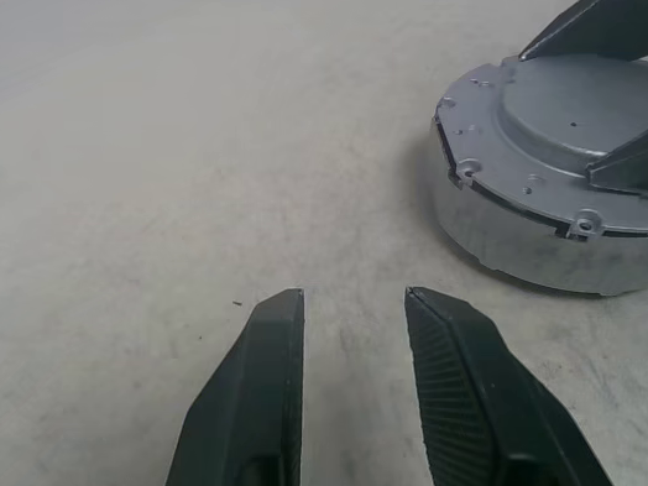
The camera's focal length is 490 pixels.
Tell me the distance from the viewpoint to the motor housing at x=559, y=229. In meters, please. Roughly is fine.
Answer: Looking through the camera, the motor housing at x=559, y=229 is about 0.11 m away.
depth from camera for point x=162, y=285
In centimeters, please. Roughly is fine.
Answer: Relative to the camera, point x=162, y=285 sits at a depth of 14 cm.
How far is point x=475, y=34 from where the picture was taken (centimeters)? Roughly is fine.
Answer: The camera is separated from point x=475, y=34 by 22 cm.
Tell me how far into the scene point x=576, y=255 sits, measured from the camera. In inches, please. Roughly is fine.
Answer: Measured from the camera, point x=576, y=255 is 4 in away.
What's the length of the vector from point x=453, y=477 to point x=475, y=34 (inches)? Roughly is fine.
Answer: The direct distance between point x=453, y=477 and point x=475, y=34 works out to 8 in.
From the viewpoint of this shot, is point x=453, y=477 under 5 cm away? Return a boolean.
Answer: false
